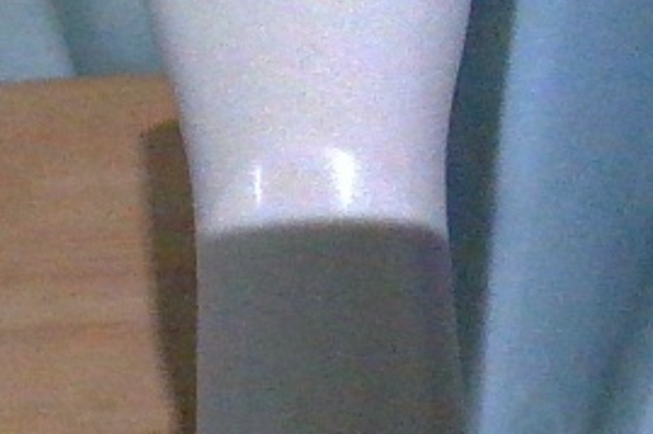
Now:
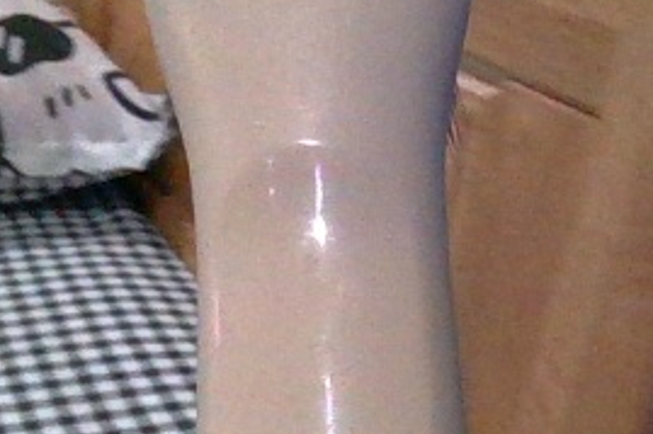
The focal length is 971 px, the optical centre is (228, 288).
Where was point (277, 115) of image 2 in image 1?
moved
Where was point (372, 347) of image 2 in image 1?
moved
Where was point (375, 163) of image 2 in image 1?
moved
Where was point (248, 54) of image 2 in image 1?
moved
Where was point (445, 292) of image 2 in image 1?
moved
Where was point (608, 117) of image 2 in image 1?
out of view
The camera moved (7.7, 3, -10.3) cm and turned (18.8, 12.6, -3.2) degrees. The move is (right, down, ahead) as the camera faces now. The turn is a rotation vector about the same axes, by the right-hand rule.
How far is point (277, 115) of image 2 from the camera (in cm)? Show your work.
In image 1: it moved, so can't triangulate
Depth by eye ≈ 8.9 cm
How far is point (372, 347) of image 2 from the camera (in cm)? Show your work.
In image 1: it moved, so can't triangulate
Depth by eye ≈ 7.8 cm
